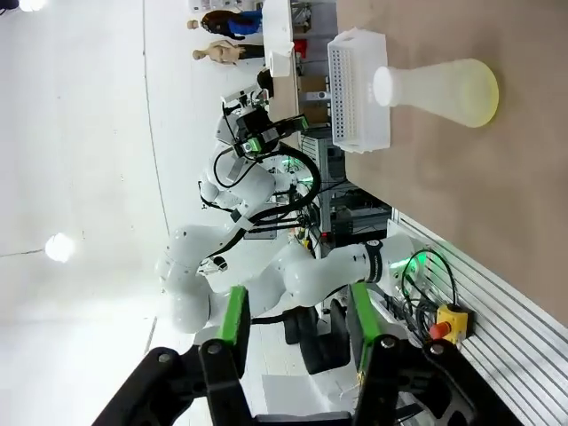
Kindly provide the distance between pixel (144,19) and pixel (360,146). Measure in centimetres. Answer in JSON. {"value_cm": 425.5}
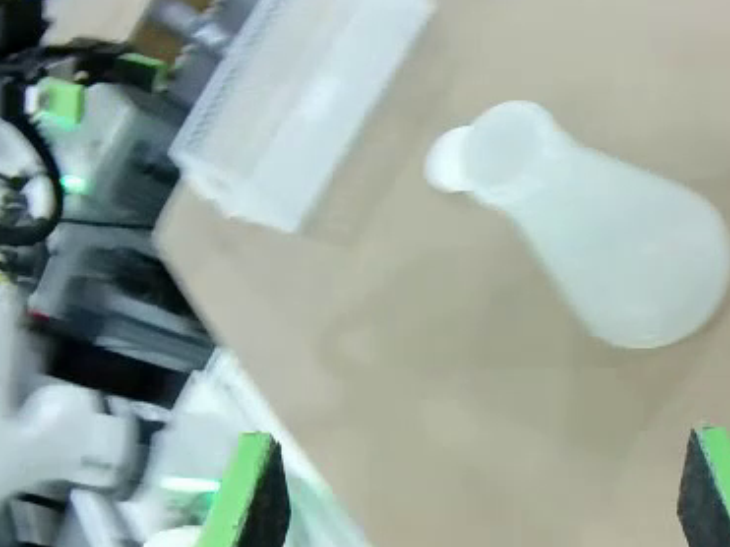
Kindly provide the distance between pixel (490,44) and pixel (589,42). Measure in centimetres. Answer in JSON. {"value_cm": 10.4}
